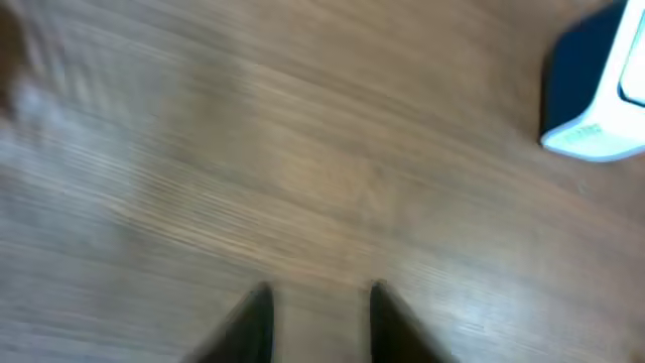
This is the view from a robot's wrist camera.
In the left-right direction, the white barcode scanner at (592, 131) is displaced from the claw by 0.228 m to the right.
The gripper's remaining advance to be level with the white barcode scanner at (592, 131) is 0.195 m.
